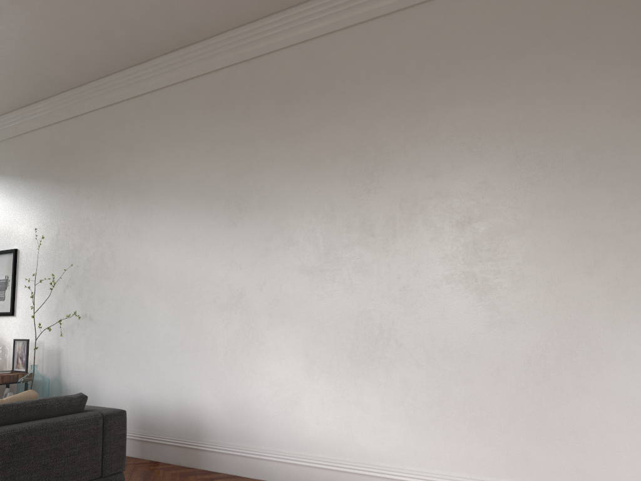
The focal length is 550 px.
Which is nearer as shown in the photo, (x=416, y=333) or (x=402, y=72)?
(x=416, y=333)

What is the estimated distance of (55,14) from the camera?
489cm

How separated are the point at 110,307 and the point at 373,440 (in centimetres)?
319

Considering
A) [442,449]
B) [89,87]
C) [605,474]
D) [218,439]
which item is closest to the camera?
[605,474]

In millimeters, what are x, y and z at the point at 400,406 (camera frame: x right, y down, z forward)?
(577, 1105, 3981)

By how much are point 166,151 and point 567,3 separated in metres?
3.73

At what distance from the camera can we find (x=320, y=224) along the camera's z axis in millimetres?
4490

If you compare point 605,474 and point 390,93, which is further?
point 390,93

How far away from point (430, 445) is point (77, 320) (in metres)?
4.10

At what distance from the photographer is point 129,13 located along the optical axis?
489 cm

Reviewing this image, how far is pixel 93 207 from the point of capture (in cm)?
608

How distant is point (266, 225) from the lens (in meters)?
4.78

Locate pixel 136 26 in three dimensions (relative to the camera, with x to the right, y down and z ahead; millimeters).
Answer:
(-1694, -2082, 5116)

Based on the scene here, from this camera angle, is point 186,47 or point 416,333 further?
point 186,47

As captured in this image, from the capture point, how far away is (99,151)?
6116mm

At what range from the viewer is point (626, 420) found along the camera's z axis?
324 cm

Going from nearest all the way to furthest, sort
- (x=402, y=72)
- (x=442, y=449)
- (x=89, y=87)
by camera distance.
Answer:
(x=442, y=449) < (x=402, y=72) < (x=89, y=87)

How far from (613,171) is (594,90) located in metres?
0.54

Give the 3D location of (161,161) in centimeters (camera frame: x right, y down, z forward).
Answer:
(-159, -91, 557)

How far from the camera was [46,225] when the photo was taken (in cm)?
652

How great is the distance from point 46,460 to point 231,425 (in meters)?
1.55

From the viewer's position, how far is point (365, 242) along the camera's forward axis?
4.26m

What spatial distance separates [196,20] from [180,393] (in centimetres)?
341
